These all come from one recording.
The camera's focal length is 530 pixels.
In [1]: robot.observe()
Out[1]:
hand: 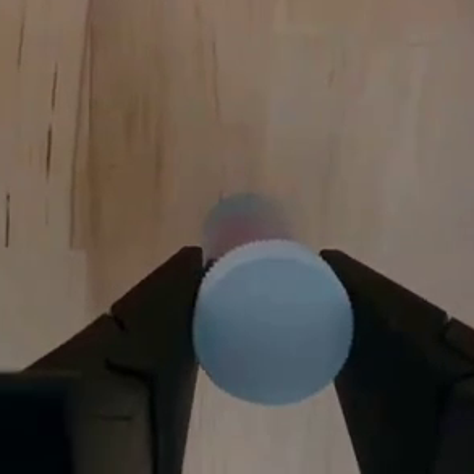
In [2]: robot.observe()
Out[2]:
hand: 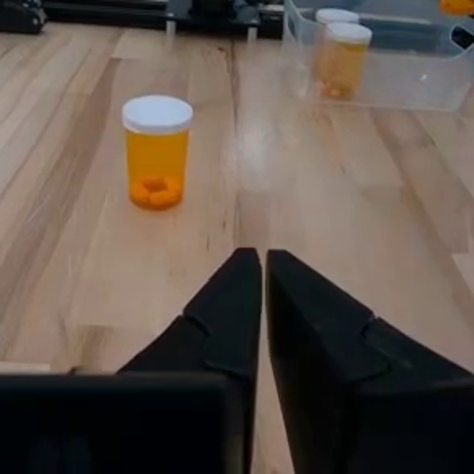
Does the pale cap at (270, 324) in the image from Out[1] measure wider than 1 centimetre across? yes
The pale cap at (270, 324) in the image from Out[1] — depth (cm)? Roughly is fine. Close to 8 centimetres.
